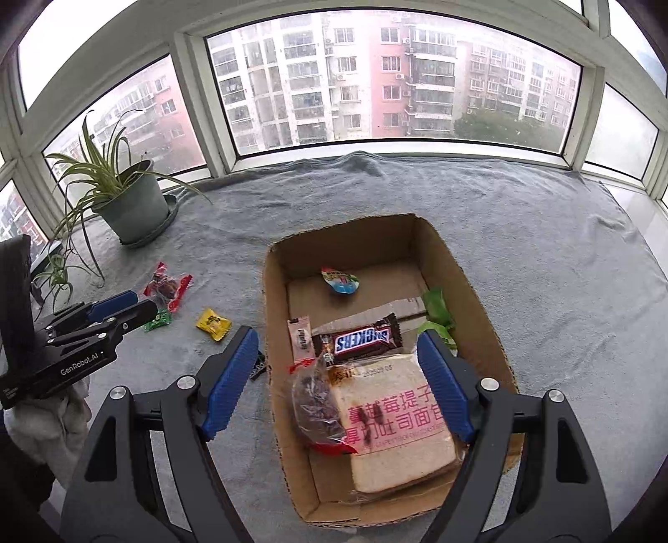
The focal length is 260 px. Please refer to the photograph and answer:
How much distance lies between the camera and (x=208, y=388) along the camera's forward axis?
0.07 m

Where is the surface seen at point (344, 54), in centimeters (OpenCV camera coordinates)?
(1.7, -37.4, 34.9)

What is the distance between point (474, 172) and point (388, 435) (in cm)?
47.2

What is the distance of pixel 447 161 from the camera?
17.99 inches

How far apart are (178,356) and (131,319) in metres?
0.12

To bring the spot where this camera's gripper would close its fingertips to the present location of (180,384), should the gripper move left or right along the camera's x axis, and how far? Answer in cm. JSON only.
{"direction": "left", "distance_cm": 5.2}

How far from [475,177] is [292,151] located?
1.203ft

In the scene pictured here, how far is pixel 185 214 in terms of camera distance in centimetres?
42.7

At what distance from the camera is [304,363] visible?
19.5cm

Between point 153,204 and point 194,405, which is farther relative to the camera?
point 153,204

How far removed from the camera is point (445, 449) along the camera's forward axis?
5.37 inches

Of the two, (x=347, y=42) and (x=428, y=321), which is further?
(x=347, y=42)

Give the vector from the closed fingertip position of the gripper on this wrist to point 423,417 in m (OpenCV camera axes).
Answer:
(0.061, 0.071, 0.021)

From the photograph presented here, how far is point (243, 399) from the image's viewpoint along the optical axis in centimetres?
21.4

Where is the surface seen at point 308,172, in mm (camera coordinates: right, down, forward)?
(-50, -172, 461)

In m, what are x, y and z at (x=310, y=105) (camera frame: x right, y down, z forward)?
(-0.047, -0.306, 0.429)

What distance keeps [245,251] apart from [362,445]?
28.0 cm

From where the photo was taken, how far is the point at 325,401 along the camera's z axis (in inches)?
6.46

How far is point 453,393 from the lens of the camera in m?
0.07

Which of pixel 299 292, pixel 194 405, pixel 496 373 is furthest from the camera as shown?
pixel 299 292

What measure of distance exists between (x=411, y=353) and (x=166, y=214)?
0.48 m

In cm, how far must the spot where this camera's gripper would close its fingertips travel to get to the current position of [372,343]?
10.1

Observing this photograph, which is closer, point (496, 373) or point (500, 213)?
point (496, 373)

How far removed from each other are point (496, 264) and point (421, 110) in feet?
1.13

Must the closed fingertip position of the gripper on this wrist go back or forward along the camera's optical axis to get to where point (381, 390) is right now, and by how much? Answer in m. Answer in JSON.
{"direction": "forward", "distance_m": 0.040}

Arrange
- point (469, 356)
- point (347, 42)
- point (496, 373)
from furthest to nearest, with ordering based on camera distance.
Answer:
point (347, 42)
point (469, 356)
point (496, 373)

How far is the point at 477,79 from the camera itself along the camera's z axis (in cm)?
36.0
